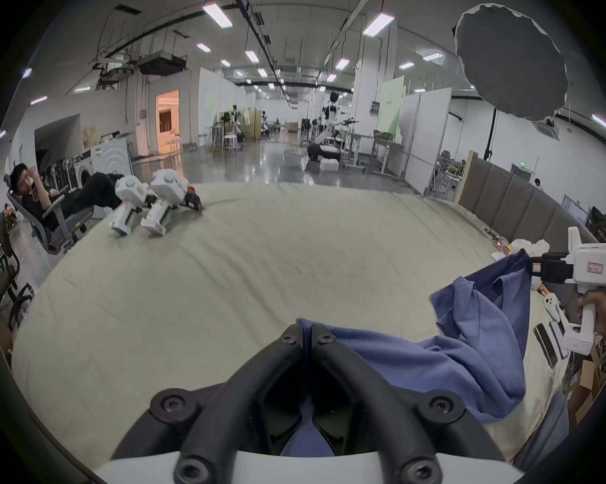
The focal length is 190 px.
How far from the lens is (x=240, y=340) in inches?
10.40

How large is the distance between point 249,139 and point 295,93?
7.731 ft

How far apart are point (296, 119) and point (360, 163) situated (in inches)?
136.49

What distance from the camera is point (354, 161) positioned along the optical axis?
3555 mm

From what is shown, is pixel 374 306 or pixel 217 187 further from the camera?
pixel 217 187

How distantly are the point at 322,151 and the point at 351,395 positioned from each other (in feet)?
12.959

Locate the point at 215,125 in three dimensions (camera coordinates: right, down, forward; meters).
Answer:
(-2.821, -3.746, 4.990)

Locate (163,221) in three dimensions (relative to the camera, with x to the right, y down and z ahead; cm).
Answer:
(-45.6, -6.7, 51.6)

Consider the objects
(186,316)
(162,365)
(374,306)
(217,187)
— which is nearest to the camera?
(162,365)

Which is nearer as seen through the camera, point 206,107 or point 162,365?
point 162,365

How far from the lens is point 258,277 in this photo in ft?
1.267

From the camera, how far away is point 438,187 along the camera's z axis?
130.31 inches

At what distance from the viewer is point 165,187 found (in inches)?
18.11

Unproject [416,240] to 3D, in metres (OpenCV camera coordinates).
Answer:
(0.377, -0.004, 0.561)

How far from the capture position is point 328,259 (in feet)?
1.485

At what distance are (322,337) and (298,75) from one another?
782.9 cm

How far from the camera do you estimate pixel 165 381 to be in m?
0.177

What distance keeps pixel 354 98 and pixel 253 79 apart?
147.68 inches

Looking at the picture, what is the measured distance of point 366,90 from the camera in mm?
4140

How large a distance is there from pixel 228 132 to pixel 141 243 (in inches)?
228.96

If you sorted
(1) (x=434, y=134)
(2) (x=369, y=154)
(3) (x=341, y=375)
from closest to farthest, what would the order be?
(3) (x=341, y=375)
(1) (x=434, y=134)
(2) (x=369, y=154)

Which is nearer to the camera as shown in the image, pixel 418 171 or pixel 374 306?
pixel 374 306

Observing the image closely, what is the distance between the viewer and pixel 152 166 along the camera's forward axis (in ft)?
12.173
